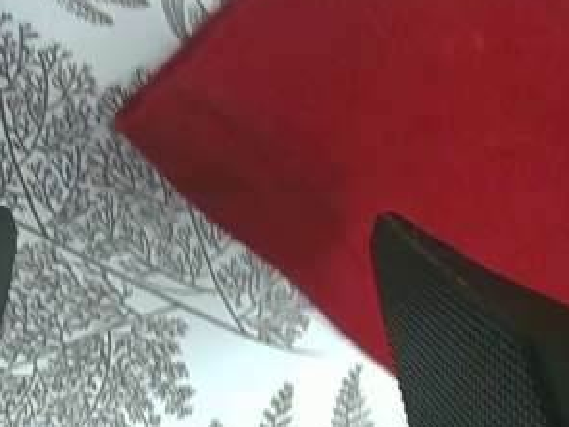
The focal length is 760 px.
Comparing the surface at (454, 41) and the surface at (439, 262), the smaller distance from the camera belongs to the surface at (439, 262).
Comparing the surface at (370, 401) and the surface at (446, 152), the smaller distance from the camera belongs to the surface at (446, 152).
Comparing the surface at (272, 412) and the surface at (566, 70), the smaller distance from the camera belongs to the surface at (566, 70).
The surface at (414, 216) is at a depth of 0.17 m.
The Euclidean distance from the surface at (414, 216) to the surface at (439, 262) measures 0.06 m.
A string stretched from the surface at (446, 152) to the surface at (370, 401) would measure 0.07 m.
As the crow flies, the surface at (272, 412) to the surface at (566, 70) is 0.11 m.
